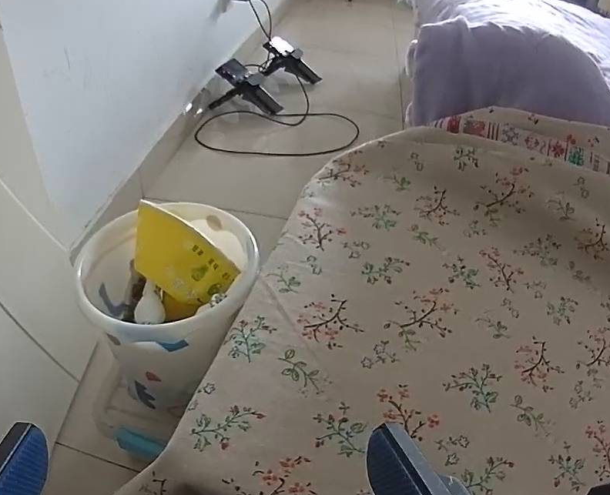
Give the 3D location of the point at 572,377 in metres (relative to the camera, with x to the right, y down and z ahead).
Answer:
(0.252, 0.108, 0.373)

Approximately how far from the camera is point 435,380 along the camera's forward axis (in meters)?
0.358

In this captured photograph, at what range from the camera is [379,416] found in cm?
32.9

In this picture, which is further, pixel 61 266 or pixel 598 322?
pixel 61 266

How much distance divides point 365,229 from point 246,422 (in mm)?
242

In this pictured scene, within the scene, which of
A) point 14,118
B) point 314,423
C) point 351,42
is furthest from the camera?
point 351,42

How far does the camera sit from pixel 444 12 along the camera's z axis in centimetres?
94.6

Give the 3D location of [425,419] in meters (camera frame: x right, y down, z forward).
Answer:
(0.094, 0.125, 0.330)

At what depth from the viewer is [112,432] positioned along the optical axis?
0.487 metres

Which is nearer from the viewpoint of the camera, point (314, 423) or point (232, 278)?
point (314, 423)

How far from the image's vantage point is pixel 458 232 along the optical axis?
49.8cm

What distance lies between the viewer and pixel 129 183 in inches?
36.20

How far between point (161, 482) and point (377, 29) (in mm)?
2339

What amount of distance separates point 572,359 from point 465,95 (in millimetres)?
298

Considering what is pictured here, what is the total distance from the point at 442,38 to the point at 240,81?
2.902ft

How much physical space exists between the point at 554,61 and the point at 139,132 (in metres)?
0.794

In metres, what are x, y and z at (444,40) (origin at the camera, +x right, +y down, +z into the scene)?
(0.167, -0.237, 0.492)

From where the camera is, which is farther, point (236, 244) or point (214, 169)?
point (214, 169)

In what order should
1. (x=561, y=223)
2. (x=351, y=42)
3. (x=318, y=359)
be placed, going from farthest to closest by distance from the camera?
1. (x=351, y=42)
2. (x=561, y=223)
3. (x=318, y=359)

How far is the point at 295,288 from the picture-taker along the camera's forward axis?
16.15 inches

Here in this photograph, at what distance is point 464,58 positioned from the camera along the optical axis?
48.3 cm

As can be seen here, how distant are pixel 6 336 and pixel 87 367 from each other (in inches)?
9.52

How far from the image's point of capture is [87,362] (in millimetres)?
658
